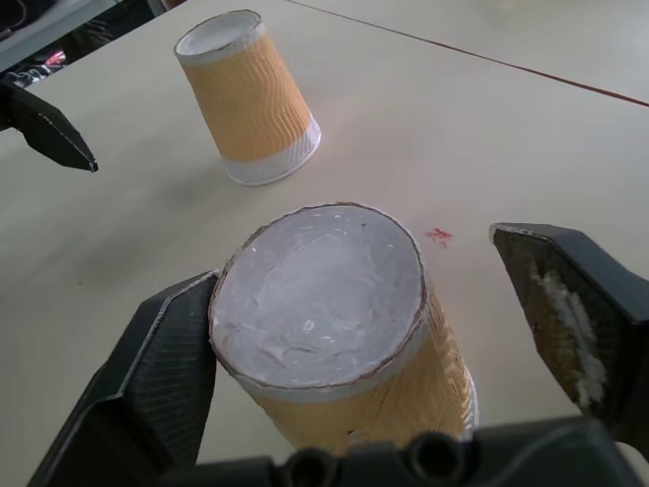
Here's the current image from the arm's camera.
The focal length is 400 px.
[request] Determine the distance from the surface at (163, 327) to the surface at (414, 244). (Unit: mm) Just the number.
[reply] 59
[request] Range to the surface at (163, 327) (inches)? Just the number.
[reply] 3
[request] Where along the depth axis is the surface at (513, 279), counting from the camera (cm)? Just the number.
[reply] 9
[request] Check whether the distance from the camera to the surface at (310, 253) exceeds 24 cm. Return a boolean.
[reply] false
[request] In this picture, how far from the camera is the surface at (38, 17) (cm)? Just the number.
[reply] 97
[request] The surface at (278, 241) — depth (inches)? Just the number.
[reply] 4
